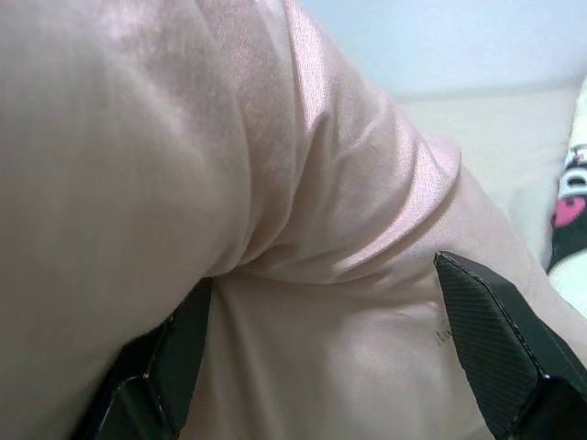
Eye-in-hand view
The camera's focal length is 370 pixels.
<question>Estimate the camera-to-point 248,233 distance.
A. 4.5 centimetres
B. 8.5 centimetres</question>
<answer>B</answer>
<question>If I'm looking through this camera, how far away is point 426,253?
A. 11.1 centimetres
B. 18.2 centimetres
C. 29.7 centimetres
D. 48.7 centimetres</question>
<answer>A</answer>
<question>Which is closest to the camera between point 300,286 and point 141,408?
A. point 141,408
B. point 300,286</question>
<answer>A</answer>
